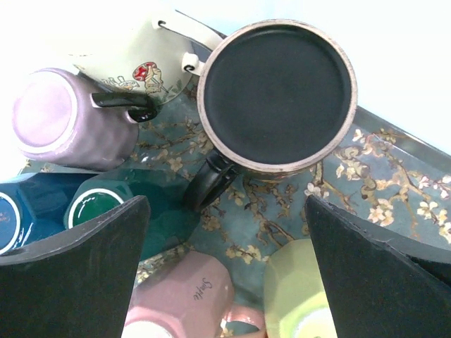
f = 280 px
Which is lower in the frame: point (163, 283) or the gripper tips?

Point (163, 283)

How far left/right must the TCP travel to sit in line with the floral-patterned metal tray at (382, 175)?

Right 15.2 cm

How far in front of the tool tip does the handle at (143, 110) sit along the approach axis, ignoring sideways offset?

About 14.4 cm

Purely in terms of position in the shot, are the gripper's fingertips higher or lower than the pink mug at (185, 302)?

Higher

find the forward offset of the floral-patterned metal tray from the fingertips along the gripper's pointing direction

About 8.4 cm

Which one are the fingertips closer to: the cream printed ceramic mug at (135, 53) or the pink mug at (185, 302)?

The pink mug

